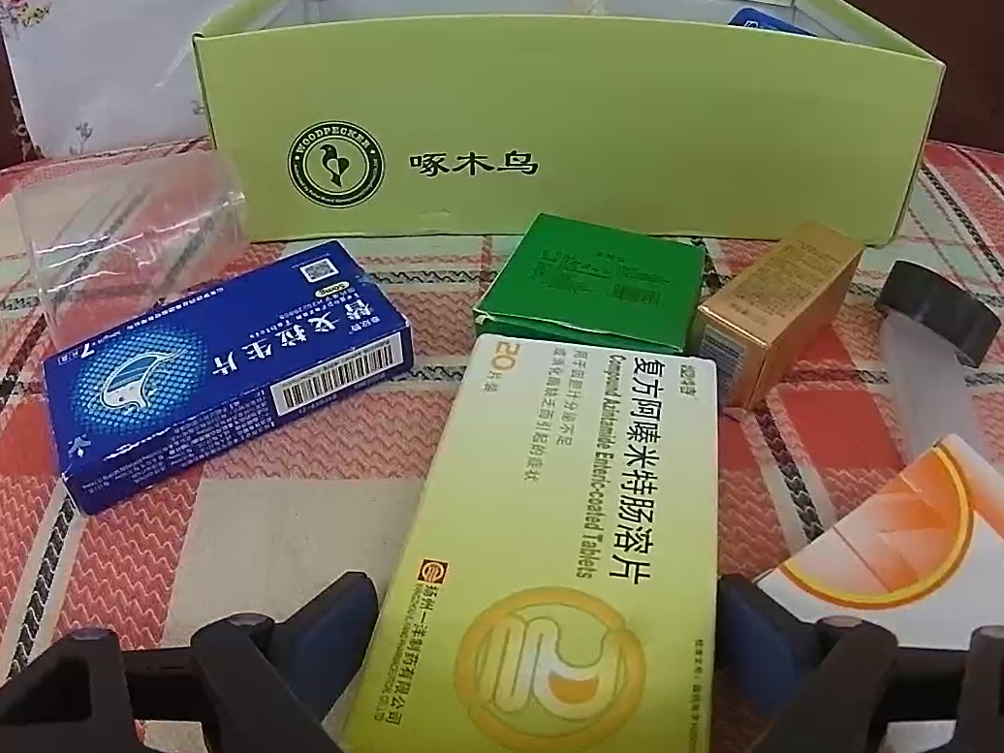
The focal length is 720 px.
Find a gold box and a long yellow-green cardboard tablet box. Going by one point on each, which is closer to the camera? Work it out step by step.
Gold box: pixel (777, 324), depth: about 19.4 cm
Long yellow-green cardboard tablet box: pixel (569, 561), depth: about 13.8 cm
Compare the depths: 13.8 < 19.4
Closer: long yellow-green cardboard tablet box
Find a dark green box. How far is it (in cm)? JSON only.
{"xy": [603, 285], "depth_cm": 21.7}
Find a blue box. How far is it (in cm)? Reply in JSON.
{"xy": [230, 377], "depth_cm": 18.5}
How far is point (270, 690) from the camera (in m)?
0.077
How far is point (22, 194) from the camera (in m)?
0.310
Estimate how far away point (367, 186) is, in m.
0.252
